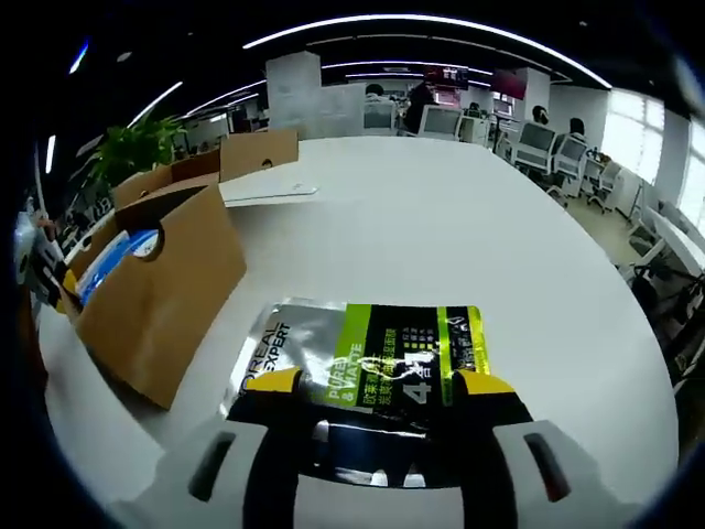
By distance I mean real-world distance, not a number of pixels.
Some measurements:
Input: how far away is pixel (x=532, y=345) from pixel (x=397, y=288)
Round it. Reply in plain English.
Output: Looks like 12 cm.
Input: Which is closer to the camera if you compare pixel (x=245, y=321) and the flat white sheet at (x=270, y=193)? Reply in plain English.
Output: Pixel (x=245, y=321), I think.
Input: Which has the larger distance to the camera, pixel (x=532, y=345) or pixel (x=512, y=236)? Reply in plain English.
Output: Pixel (x=512, y=236) lies farther out.
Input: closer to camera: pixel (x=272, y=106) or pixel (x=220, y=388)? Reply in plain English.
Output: Pretty sure it's pixel (x=220, y=388).
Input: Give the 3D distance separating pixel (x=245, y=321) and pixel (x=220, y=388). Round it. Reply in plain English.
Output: It's about 6 cm.
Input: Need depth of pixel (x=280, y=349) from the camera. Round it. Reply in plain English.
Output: 14 cm or so.
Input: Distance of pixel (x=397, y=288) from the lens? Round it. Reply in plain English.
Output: The depth is 18 cm.
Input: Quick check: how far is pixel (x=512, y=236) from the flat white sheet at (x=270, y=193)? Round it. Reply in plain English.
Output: It comes to 37 cm.
